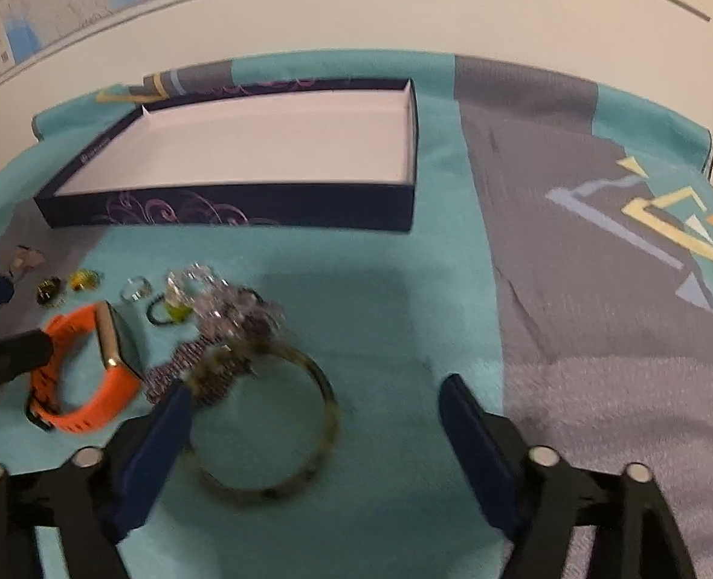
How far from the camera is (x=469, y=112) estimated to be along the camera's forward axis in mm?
304

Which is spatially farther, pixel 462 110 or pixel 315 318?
pixel 462 110

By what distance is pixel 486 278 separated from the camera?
17.5 cm

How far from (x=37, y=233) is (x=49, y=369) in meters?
0.175

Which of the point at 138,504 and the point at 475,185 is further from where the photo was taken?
the point at 475,185

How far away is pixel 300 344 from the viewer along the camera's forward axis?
0.509ft

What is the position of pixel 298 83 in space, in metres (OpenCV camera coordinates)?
(-0.050, -0.196, 0.309)

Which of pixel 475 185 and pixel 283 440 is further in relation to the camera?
pixel 475 185

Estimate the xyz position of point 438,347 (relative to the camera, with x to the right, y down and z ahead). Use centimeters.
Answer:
(3.4, 2.4, 15.0)

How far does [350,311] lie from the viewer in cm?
16.6

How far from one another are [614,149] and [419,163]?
0.686 feet

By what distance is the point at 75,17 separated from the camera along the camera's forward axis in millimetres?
312

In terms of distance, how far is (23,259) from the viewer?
0.206 m

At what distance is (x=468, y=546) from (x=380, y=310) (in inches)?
4.12

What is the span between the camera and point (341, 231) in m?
0.203

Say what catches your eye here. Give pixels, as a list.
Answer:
- mottled bangle (275, 419)

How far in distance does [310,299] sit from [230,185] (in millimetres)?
79

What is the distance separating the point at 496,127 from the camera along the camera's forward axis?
28.6 centimetres
